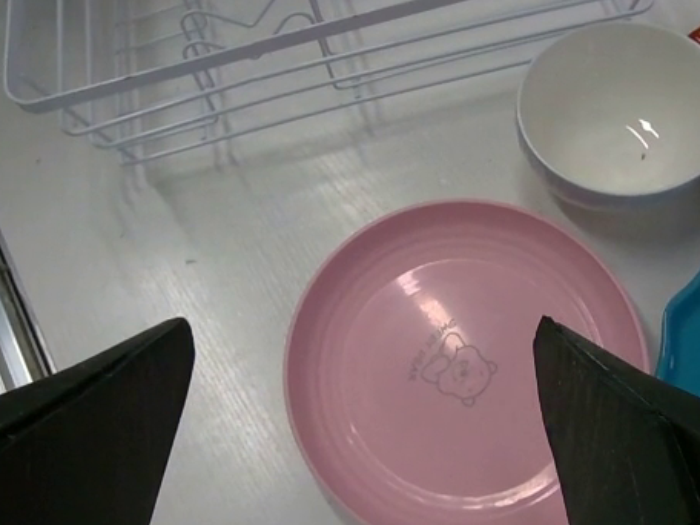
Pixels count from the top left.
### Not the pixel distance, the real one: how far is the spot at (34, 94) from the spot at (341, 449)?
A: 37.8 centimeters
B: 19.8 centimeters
A

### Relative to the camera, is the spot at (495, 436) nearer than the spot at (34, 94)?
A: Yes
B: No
A

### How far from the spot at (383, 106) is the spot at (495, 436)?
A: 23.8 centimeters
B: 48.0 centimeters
A

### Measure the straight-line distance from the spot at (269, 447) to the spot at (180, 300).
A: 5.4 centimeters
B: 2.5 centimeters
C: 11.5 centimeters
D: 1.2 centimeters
C

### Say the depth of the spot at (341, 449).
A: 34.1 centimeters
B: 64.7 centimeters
A

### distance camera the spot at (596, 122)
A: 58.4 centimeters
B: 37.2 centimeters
B

